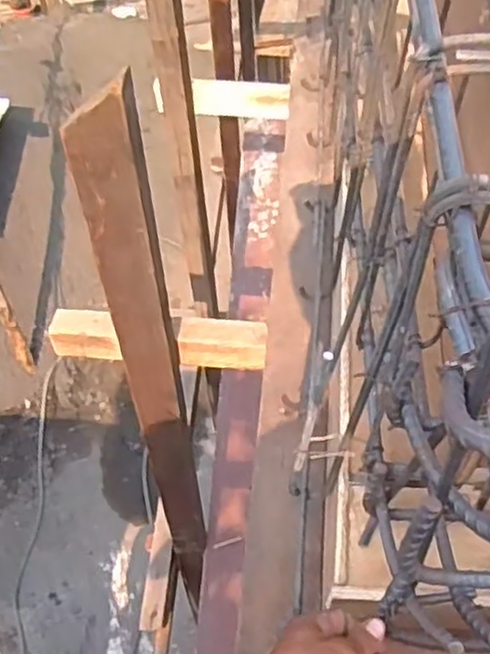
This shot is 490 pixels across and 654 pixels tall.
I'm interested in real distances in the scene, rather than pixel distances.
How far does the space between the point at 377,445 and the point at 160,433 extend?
22.99 inches

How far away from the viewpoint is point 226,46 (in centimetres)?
196.9

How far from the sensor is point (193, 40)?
2.500 m

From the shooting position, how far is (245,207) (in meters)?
2.129

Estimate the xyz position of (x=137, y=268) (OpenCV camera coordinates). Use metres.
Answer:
(-0.127, -0.069, 0.840)

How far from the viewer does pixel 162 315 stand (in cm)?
92.1

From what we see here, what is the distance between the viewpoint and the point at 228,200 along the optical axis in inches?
88.35

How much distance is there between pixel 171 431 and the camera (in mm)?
1136

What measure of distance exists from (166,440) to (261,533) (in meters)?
0.445

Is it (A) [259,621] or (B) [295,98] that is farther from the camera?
(B) [295,98]

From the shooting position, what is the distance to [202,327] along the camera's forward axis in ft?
3.428

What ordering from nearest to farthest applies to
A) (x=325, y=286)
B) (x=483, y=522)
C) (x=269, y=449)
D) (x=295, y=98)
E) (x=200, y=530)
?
(x=483, y=522) < (x=269, y=449) < (x=325, y=286) < (x=295, y=98) < (x=200, y=530)

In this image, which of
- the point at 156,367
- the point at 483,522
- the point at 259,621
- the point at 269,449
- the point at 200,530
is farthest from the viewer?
the point at 200,530

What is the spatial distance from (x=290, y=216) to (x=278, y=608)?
55.8 centimetres

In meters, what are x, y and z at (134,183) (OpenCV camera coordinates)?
(-0.116, -0.150, 0.749)

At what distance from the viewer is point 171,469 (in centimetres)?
127.9

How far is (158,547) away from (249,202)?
3.503ft

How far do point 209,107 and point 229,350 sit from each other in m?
0.634

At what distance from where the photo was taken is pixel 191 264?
1.705 meters

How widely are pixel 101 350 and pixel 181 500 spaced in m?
0.466

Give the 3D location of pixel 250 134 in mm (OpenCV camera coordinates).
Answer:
(20, -618, 2290)

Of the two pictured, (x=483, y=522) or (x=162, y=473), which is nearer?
(x=483, y=522)

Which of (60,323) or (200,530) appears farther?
(200,530)
